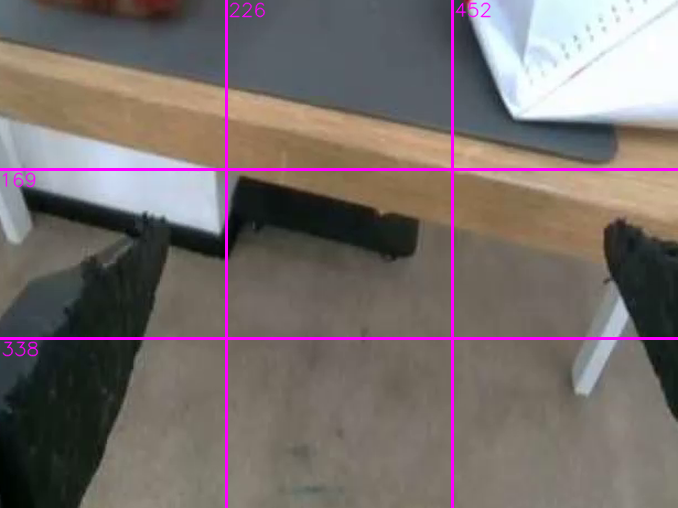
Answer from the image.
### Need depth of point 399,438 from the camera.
1.0 meters

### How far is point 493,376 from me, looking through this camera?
1.1 meters

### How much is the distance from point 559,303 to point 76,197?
1.2 meters

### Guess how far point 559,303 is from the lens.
1.3 meters

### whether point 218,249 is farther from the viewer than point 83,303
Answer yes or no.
yes

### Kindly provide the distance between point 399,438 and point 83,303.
1.0 meters

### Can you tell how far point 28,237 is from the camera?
1.3 meters

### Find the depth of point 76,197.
1.3 meters

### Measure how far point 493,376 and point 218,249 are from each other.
0.7 meters

